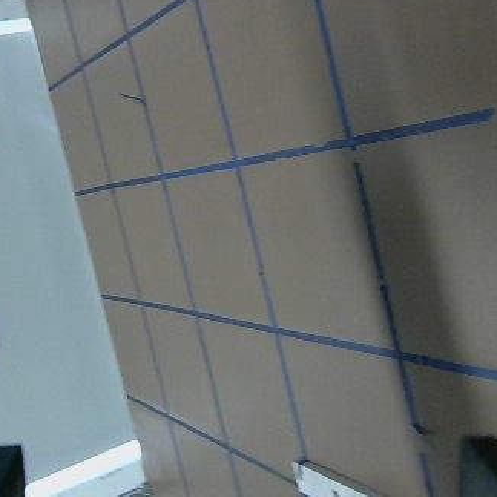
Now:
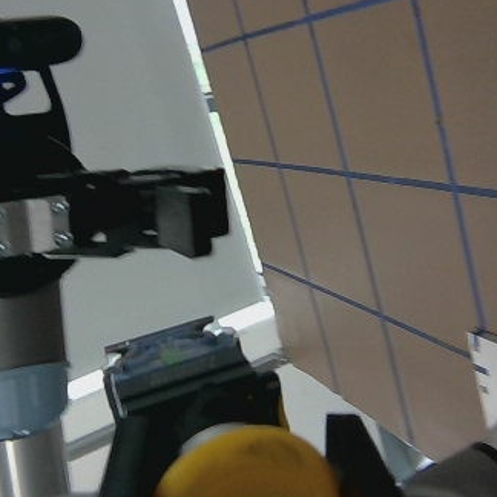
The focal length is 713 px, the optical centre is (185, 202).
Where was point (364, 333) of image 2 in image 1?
[214, 464]
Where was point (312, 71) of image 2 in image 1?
[165, 221]
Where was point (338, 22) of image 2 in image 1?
[184, 182]
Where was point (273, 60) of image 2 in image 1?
[135, 209]
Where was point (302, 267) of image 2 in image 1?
[162, 400]
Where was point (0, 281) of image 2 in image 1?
moved
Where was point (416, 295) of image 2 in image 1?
[253, 426]
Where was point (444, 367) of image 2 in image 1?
[278, 495]
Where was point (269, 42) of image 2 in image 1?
[131, 193]
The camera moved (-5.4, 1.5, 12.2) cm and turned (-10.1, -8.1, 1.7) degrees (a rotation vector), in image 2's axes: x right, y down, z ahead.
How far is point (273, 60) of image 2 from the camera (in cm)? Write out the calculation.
Same point in image 1: (135, 209)
Lens distortion: small
Corrected for the turn = (135, 209) rotated by (10.1, 8.1, -1.7) degrees = (235, 82)
Parallax in x = 235 - 273 = -38 px
Pixels from centre = 235 - 185 = 50 px
Depth = (focal length · move right - pixels from centre · move ahead) / parallax = (713 · (-5.4) - 50 · 12.2) / (-38) = (-3850.2 - 610) / (-38) = -4460.2 / (-38) = 117.4 cm
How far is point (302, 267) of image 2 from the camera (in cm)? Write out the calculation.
Same point in image 1: (162, 400)
Lens distortion: small
Corrected for the turn = (162, 400) rotated by (10.1, 8.1, -1.7) degrees = (266, 269)
Parallax in x = 266 - 302 = -36 px
Pixels from centre = 266 - 185 = 81 px
Depth = (focal length · move right - pixels from centre · move ahead) / parallax = (713 · (-5.4) - 81 · 12.2) / (-36) = (-3850.2 - 988.2) / (-36) = -4838.4 / (-36) = 134.4 cm
